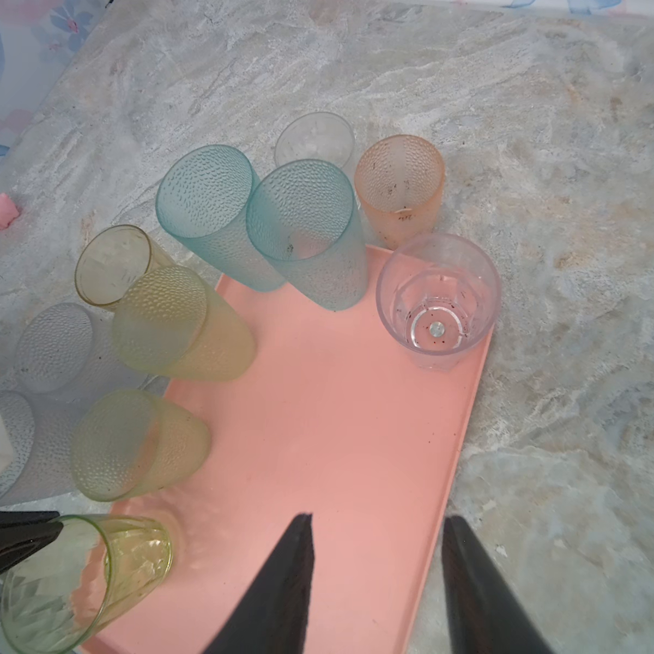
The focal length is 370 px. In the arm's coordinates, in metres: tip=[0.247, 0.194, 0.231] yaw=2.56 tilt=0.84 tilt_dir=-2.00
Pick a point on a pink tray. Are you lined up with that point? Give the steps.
Pink tray: at (338, 428)
Where the gripper would land if it went straight down: (417, 494)
Gap right in the image ≈ -0.067 m
Gap up in the image ≈ 0.049 m
Image right, in the arm's axes = (cos(yaw), sin(yaw)) = (cos(2.56), sin(2.56)) = (-0.836, 0.549)
Image up, in the arm's axes = (-sin(yaw), cos(yaw)) = (-0.549, -0.836)
Move = gap right × image right + gap up × image up = -0.067 × (-0.836, 0.549) + 0.049 × (-0.549, -0.836) = (0.029, -0.078) m
Goal = tip + move = (0.247, 0.194) + (0.029, -0.078) = (0.276, 0.116) m
Length of the move = √(0.029² + (-0.078)²) = 0.083 m
Lined up (within 0.02 m)? 0.083 ≥ 0.02, so no
